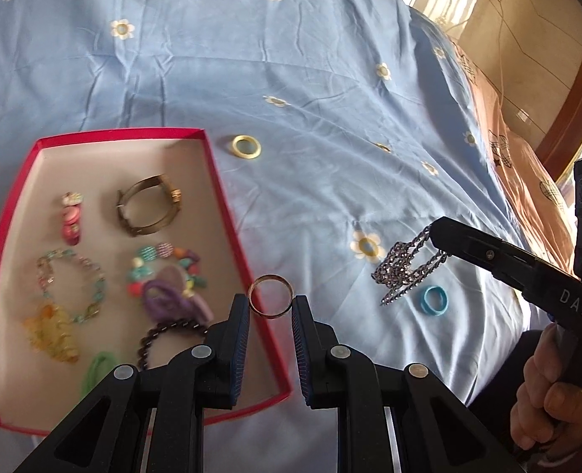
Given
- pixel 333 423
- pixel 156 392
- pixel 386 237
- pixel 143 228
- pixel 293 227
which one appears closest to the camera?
pixel 156 392

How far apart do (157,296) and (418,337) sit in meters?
0.220

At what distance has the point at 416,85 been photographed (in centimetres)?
59.6

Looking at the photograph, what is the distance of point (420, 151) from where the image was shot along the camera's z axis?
0.533 m

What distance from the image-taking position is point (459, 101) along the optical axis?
0.580m

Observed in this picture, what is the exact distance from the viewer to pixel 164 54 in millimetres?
338

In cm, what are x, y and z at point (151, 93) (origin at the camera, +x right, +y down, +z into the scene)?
(-22.5, -23.8, 33.4)

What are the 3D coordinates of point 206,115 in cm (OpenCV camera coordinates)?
(-11.6, -17.0, 32.2)

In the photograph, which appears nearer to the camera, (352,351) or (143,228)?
(352,351)

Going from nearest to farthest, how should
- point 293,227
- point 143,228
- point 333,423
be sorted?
1. point 333,423
2. point 143,228
3. point 293,227

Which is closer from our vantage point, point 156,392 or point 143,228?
point 156,392

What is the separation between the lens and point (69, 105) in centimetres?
26.5

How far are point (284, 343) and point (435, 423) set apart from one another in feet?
0.466

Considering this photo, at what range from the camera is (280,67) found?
0.443 metres

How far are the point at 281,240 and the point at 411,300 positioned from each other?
0.472 ft

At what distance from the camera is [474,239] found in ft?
0.374

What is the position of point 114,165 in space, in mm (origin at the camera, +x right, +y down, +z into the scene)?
(-185, -76, 222)

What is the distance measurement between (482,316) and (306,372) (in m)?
0.294

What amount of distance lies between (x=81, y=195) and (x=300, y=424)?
27.0 cm

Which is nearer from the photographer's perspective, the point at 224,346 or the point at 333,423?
the point at 224,346

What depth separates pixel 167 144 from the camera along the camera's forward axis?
262 millimetres

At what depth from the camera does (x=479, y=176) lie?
0.579m

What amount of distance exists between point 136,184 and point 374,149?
357 millimetres
